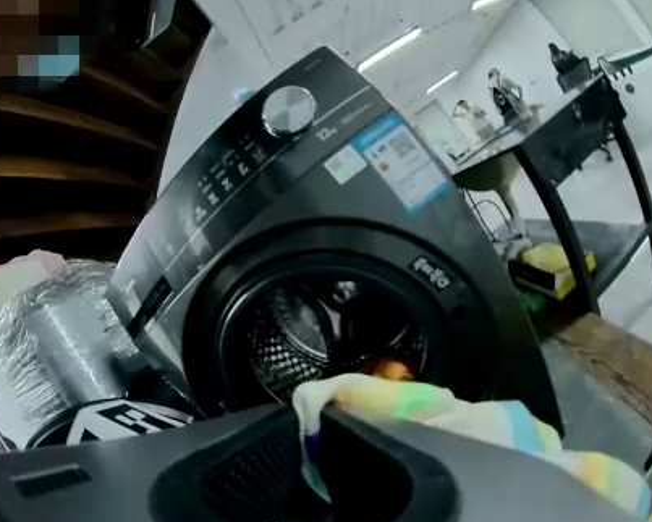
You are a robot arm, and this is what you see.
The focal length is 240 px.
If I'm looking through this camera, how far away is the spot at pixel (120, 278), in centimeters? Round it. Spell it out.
Thirty-six centimetres.
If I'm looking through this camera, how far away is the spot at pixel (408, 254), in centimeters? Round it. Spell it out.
Twenty-nine centimetres.
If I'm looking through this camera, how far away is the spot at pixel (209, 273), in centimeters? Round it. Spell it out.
Thirty-two centimetres.
